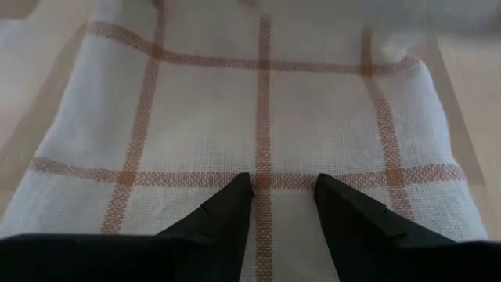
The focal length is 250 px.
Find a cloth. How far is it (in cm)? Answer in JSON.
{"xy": [221, 89], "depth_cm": 13.3}
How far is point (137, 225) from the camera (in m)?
0.104
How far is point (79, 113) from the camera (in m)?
0.115
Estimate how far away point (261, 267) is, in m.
0.098
